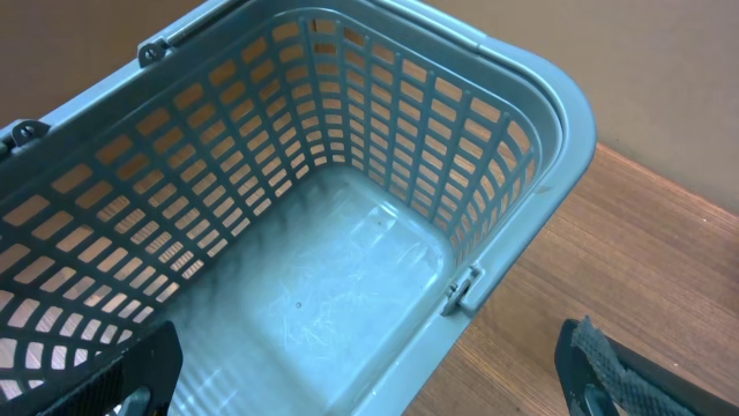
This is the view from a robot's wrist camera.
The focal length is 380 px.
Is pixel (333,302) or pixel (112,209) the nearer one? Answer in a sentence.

In the depth comparison of pixel (333,302) and pixel (112,209), the closer one is pixel (112,209).

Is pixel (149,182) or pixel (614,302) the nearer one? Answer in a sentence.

In the depth comparison of pixel (149,182) and pixel (614,302), the closer one is pixel (149,182).

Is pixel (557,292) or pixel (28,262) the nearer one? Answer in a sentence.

In the depth comparison of pixel (557,292) and pixel (28,262), the closer one is pixel (28,262).

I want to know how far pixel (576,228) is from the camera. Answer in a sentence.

The range from the camera to pixel (576,228) is 49.5 centimeters.

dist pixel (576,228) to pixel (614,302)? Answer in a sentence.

The estimated distance from pixel (614,302) to pixel (576,228) is 10.1 centimeters.

